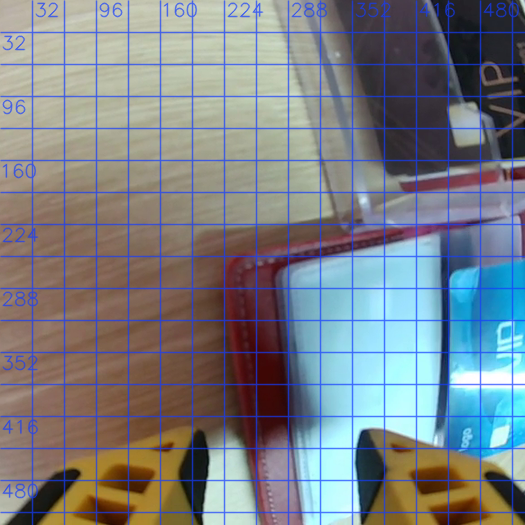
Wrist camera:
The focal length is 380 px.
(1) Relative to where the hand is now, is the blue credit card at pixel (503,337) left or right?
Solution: Right
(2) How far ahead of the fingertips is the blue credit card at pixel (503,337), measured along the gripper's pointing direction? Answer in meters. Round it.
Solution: Roughly 0.03 m
